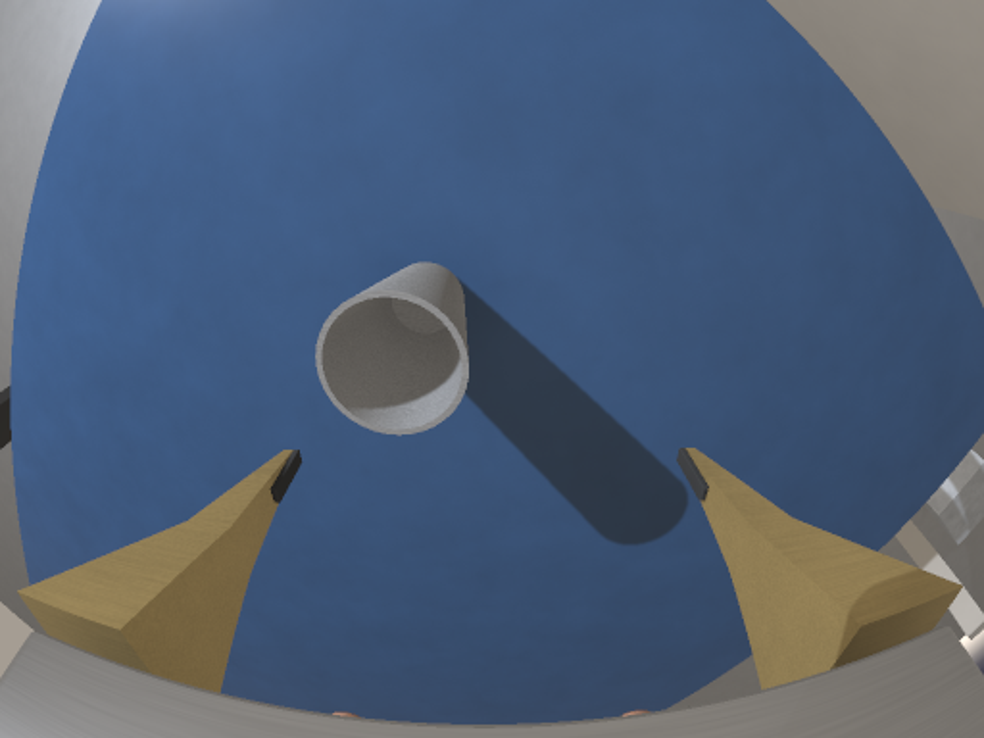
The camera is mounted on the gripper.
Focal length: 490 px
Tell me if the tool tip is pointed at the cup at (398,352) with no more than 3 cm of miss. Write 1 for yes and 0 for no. 0
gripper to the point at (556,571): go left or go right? right
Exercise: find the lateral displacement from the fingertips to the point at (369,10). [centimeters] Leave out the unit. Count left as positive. +7.0
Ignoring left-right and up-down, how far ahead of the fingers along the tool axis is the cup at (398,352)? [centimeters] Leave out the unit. 15.9
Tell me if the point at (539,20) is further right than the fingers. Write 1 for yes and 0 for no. 1
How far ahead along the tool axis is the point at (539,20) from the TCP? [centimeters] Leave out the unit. 18.8
